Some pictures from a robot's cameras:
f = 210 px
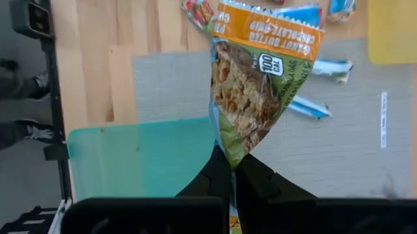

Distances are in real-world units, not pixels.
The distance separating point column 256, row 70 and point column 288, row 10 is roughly 33cm.
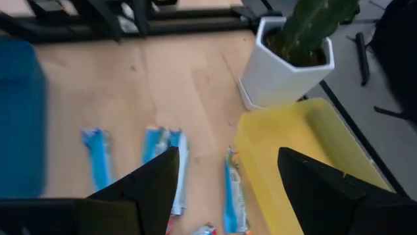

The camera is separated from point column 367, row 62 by 197cm.
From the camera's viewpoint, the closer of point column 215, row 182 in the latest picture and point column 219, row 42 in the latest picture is point column 215, row 182 in the latest picture.
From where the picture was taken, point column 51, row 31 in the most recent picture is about 42cm away.
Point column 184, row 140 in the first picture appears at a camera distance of 38cm.
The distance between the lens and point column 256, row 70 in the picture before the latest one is 8cm.
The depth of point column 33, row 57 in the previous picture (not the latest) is 119cm.
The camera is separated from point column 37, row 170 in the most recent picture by 31cm.
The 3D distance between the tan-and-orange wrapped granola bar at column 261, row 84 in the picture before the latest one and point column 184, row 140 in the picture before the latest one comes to 31cm.
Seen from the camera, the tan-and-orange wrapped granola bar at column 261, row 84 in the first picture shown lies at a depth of 8cm.
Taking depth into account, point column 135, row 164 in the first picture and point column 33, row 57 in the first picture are 125cm apart.
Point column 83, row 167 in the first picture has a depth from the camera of 38cm.
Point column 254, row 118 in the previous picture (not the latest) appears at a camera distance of 8cm.
